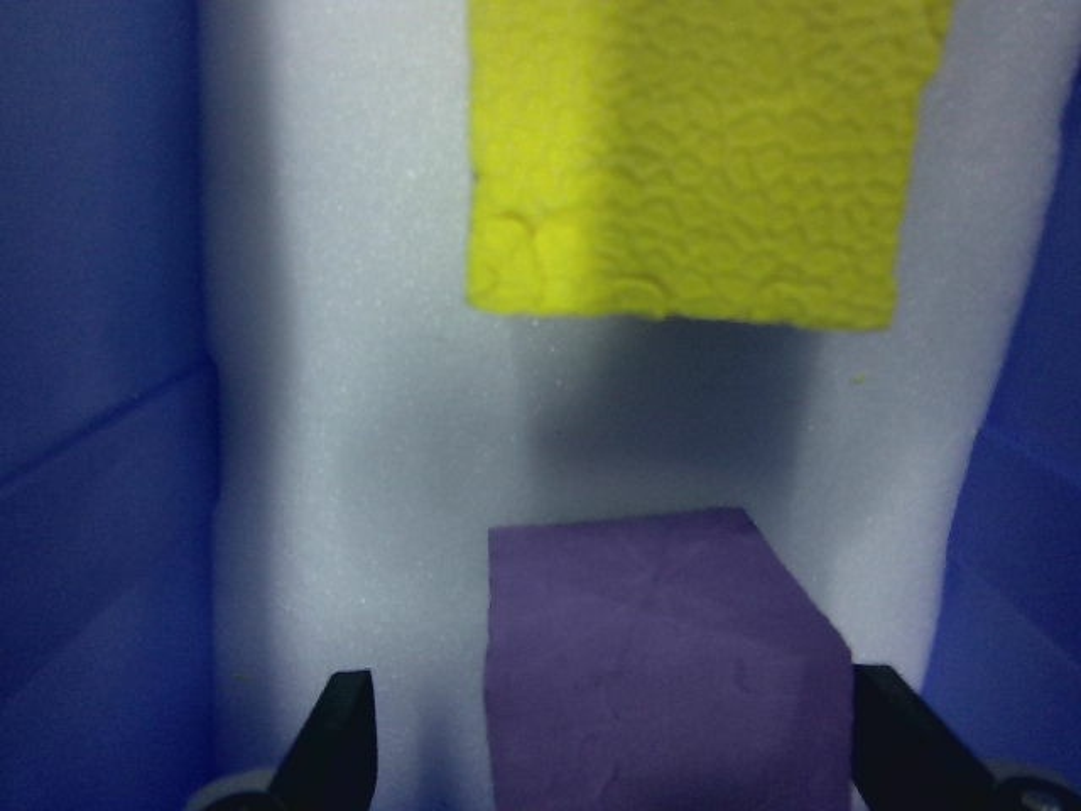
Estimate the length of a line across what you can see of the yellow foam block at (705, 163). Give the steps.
True size ≈ 5.5 cm
Endpoints: (474, 162), (910, 164)
Size in pixels = √((910 - 474)² + (164 - 162)²) = 436 px
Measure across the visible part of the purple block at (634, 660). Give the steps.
True size ≈ 5.9 cm
Endpoints: (487, 660), (850, 660)
Size in pixels = 850 - 487 = 363 px
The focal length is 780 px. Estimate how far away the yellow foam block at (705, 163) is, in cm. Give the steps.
Distance = focal length · true size / size in pixels = 780 · 5.5 / 436 = 9.8 cm
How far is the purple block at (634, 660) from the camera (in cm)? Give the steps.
Distance = focal length · true size / size in pixels = 780 · 5.9 / 363 = 12.7 cm
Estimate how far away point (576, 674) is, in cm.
12.6
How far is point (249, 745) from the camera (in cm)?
19.7
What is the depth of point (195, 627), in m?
0.177
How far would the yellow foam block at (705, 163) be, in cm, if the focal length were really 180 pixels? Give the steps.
Distance = focal length · true size / size in pixels = 180 · 5.5 / 436 = 2.3 cm
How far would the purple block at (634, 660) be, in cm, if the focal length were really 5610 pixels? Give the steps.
Distance = focal length · true size / size in pixels = 5610 · 5.9 / 363 = 91.2 cm
